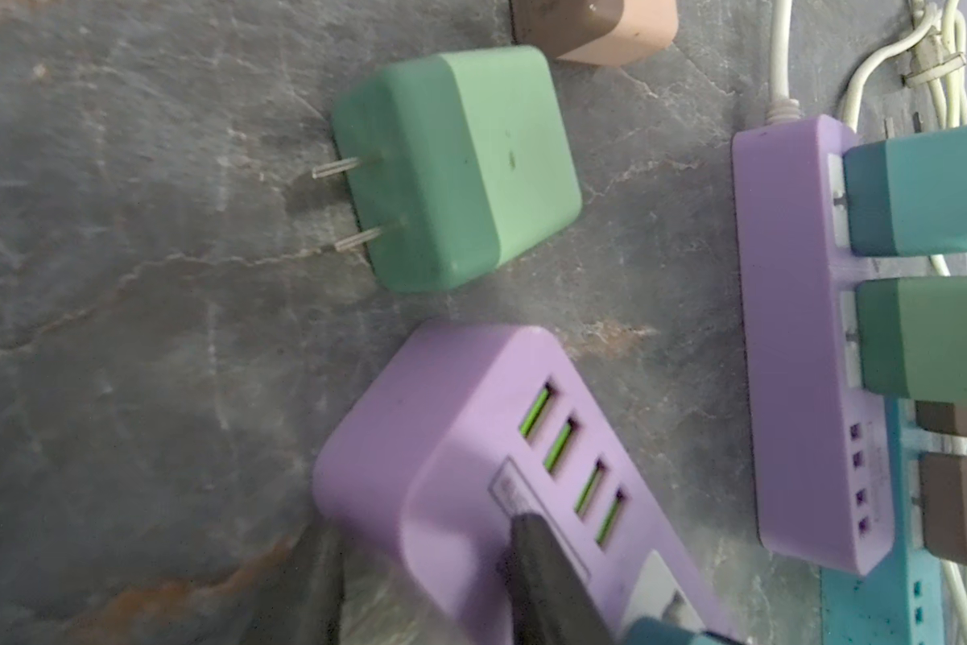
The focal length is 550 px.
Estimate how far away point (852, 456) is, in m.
0.195
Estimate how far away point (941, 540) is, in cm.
23.3
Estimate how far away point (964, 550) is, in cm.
22.8
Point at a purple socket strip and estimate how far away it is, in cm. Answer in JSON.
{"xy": [817, 423], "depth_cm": 20.0}
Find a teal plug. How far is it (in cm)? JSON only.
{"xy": [936, 188], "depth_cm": 19.3}
